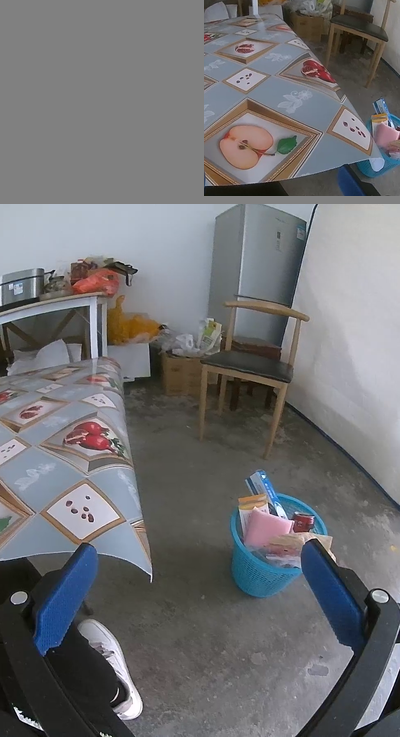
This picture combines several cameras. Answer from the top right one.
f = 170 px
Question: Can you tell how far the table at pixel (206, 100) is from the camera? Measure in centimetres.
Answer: 24.6 centimetres

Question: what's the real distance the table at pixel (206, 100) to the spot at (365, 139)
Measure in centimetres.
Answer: 25.7 centimetres

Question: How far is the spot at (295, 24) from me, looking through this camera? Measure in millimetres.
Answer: 1615 millimetres

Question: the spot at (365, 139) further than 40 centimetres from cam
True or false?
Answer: False

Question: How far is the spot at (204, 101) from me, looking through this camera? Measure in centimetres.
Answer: 24.3 centimetres

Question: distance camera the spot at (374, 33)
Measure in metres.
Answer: 0.975 metres

